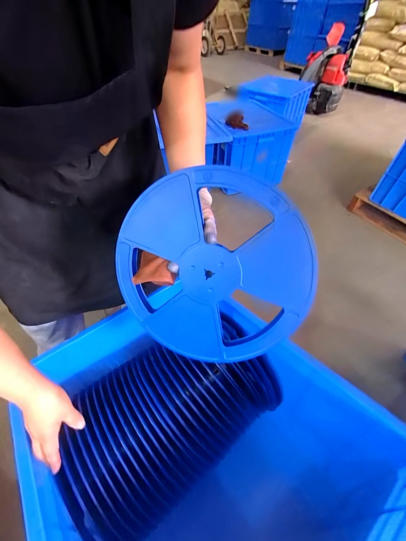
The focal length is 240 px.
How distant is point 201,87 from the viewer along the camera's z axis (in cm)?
36.4

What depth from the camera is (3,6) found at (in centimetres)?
14.9

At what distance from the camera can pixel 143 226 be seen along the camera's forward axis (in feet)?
1.264

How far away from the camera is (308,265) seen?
1.144 feet

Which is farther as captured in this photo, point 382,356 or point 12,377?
point 382,356

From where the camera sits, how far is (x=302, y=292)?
364 millimetres

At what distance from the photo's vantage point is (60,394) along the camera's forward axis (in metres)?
0.372

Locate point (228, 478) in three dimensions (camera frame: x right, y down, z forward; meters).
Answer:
(0.070, 0.568, 0.643)

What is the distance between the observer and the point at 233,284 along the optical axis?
382mm

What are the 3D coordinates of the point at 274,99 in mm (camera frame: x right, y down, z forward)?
(619, -1478, 2028)

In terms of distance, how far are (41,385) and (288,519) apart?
0.622 m

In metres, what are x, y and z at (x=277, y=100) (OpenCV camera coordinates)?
(0.630, -1.435, 1.977)

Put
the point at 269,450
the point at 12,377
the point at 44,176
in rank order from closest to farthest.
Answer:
1. the point at 12,377
2. the point at 44,176
3. the point at 269,450

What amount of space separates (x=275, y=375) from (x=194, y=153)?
50.3cm

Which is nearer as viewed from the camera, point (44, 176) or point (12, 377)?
point (12, 377)

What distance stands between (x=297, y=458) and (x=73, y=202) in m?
0.778

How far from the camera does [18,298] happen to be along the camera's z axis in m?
0.515

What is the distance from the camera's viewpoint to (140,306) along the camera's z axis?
0.426 metres

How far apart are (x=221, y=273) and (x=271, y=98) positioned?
2.293m

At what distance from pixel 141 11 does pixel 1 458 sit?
112.0 centimetres

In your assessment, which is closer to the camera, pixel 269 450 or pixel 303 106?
pixel 269 450

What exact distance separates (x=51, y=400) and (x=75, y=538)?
21.4 centimetres

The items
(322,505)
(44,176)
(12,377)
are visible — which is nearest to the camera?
(12,377)
